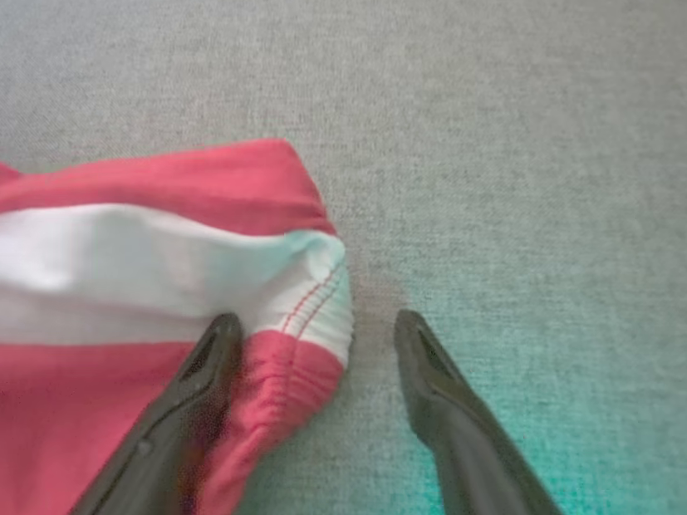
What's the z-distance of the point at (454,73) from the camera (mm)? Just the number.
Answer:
150
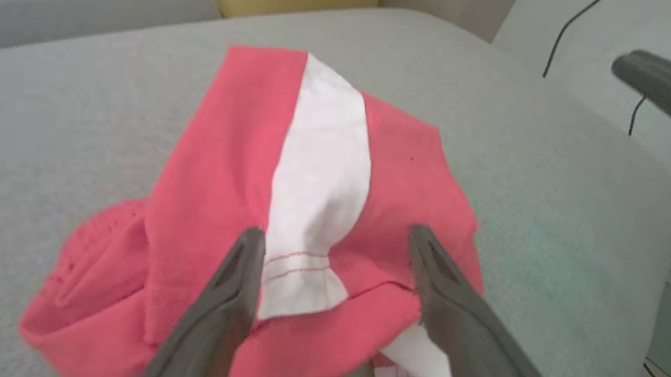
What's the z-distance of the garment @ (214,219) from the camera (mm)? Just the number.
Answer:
127
